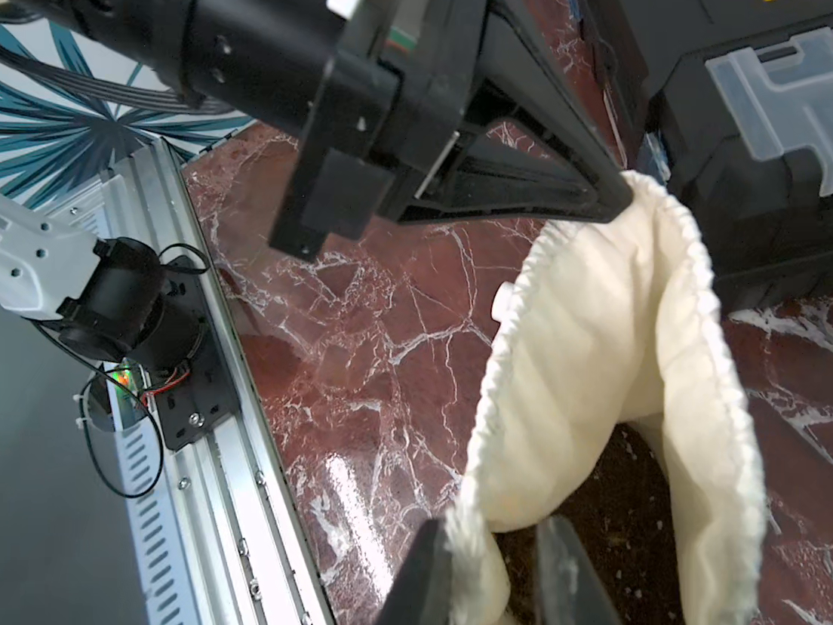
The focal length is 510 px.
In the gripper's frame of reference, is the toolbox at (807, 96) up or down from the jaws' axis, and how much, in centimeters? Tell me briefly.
Move the gripper 3.1 centimeters up.
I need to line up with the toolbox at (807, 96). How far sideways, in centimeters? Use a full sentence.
Laterally, the toolbox lies away from the gripper tips by 18.4 centimeters right.
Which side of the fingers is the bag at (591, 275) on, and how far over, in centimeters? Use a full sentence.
With respect to the gripper tips, the lateral displacement of the bag is 3.4 centimeters right.
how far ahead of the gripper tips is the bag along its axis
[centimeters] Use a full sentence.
The gripper's remaining advance to be level with the bag is 9.8 centimeters.
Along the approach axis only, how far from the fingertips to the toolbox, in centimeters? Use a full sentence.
Only counting the approach direction, the toolbox is forward of the fingertip plane by 24.6 centimeters.
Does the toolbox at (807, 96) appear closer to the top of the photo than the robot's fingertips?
Yes.
